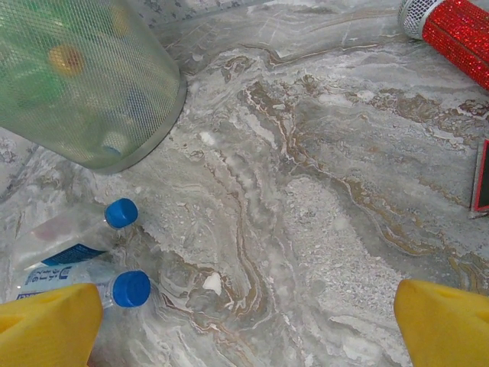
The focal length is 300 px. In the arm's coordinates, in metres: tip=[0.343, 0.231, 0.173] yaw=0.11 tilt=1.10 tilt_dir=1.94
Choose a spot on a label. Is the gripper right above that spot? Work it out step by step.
Label: pixel (79, 252)
Spot straight below the gripper: (348, 342)
Offset right in the picture ≈ -0.269 m
Offset up in the picture ≈ 0.101 m
Picture right, in the arm's axes = (cos(yaw), sin(yaw)) = (cos(0.11), sin(0.11)) = (0.994, 0.110)
Picture up, in the arm's axes = (-sin(yaw), cos(yaw)) = (-0.110, 0.994)
Move = offset right · picture right + offset up · picture up = -0.269 · (0.994, 0.110) + 0.101 · (-0.110, 0.994) = (-0.278, 0.071) m
Target = tip + move = (0.343, 0.231) + (-0.278, 0.071) = (0.065, 0.302) m
Length of the move = √((-0.278)² + 0.071²) = 0.287 m
Lined up (within 0.02 m)? 0.287 ≥ 0.02, so no
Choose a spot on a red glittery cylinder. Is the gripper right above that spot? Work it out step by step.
Red glittery cylinder: pixel (455, 28)
Spot straight below the gripper: (348, 342)
Offset right in the picture ≈ 0.137 m
Offset up in the picture ≈ 0.211 m
Picture right, in the arm's axes = (cos(yaw), sin(yaw)) = (cos(0.11), sin(0.11)) = (0.994, 0.110)
Picture up, in the arm's axes = (-sin(yaw), cos(yaw)) = (-0.110, 0.994)
Move = offset right · picture right + offset up · picture up = 0.137 · (0.994, 0.110) + 0.211 · (-0.110, 0.994) = (0.113, 0.225) m
Target = tip + move = (0.343, 0.231) + (0.113, 0.225) = (0.456, 0.456) m
Length of the move = √(0.113² + 0.225²) = 0.252 m
Lined up (within 0.02 m)? 0.252 ≥ 0.02, so no
